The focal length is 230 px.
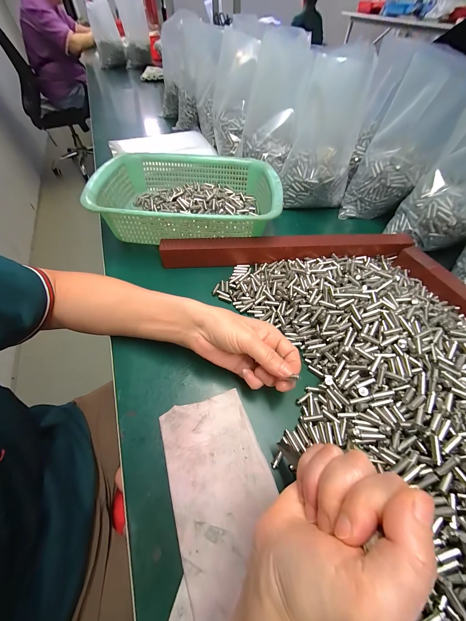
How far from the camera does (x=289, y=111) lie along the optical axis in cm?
43.8

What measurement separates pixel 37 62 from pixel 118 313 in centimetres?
249.7

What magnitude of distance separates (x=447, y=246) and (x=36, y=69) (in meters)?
2.585

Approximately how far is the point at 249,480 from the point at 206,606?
80mm

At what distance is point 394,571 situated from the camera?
3.57 inches

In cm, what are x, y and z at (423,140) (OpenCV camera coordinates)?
(32.4, -29.0, 39.2)

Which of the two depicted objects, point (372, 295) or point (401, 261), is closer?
point (372, 295)

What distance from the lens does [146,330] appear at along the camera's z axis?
257mm

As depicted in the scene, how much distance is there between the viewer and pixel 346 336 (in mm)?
265

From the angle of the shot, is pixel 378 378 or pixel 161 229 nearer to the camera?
pixel 378 378

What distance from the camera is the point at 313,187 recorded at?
0.429 meters

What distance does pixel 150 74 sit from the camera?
1060 millimetres

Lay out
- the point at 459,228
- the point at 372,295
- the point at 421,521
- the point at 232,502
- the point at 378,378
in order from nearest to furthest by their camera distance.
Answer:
the point at 421,521
the point at 232,502
the point at 378,378
the point at 372,295
the point at 459,228

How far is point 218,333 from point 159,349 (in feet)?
0.339

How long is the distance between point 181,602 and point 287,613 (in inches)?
4.40

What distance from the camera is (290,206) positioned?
0.479 metres

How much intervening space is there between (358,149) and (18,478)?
0.709 m

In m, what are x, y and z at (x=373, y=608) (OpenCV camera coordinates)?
(0.053, 0.113, 0.087)

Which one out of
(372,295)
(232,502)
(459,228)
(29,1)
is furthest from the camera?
(29,1)

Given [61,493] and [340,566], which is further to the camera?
[61,493]

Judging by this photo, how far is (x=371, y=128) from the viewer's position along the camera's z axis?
437 mm

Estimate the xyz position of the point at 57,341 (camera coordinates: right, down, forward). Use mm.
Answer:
(-362, 64, 473)

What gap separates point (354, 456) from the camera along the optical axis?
13.8cm
